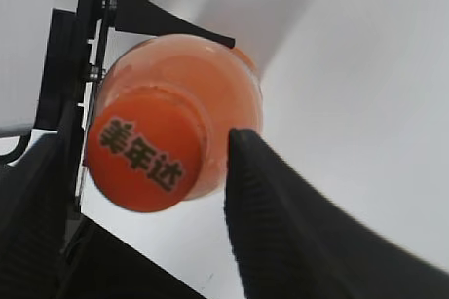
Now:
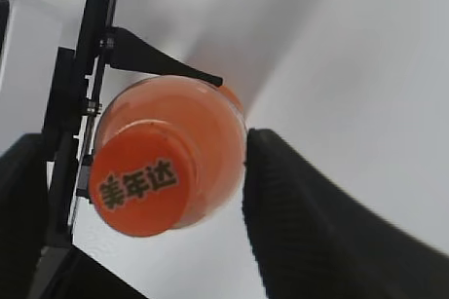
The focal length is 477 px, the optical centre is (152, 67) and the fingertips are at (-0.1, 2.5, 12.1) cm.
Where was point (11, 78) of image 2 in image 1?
[1, 42]
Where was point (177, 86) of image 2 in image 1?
[184, 46]
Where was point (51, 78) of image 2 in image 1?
[46, 42]
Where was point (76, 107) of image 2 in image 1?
[78, 73]
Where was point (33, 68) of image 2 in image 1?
[26, 31]
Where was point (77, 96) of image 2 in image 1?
[79, 62]
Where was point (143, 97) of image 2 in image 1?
[147, 59]
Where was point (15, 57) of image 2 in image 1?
[5, 19]
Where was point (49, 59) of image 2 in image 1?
[43, 22]
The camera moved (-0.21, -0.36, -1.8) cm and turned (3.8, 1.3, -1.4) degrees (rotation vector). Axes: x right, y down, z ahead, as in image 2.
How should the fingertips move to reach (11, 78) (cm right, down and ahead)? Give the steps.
Same point in image 1: (1, 42)
Lens distortion: small
Corrected for the turn = (1, 42) rotated by (-3.8, -1.3, 1.4) degrees = (-10, 70)
Shift in x = -10 − 11 = -21 px
Pixels from centre = -10 − 152 = -162 px
Depth = (focal length × move right − pixels from centre × move ahead) ÷ shift = (477 × (-0.21) − (-162) × (-1.8)) ÷ (-21) = (-100.17 − 291.6) ÷ (-21) = -391.77 ÷ (-21) = 18.7 cm
Right of the camera = (x − centre x) × depth ÷ focal length = (11 − 152) × 18.7 ÷ 477 = -5.5 cm
Down from the camera = (y − centre y) × depth ÷ focal length = (78 − 67) × 18.7 ÷ 477 = 0.4 cm
From the fingertips = (right, down, depth) − fingertips = (-5.5, 0.4, 18.7) − (-0.1, 2.5, 12.1) = (-5.4, -2.1, 6.6) cm
Between the fingers? no
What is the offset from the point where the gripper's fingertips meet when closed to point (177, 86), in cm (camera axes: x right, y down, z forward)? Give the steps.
Same point in image 1: (184, 46)
Lens distortion: small
Corrected for the turn = (184, 46) rotated by (-3.8, -1.3, 1.4) degrees = (173, 78)
Shift in y = 78 − 86 = -8 px, too small to triangulate
Depth ≈ 18.8 cm
Right of the camera = (x − centre x) × depth ÷ focal length = (177 − 152) × 18.8 ÷ 477 = 1.0 cm
Down from the camera = (y − centre y) × depth ÷ focal length = (86 − 67) × 18.8 ÷ 477 = 0.7 cm
From the fingertips = (right, down, depth) − fingertips = (1.0, 0.7, 18.8) − (-0.1, 2.5, 12.1) = (1.1, -1.8, 6.7) cm
Between the fingers? no
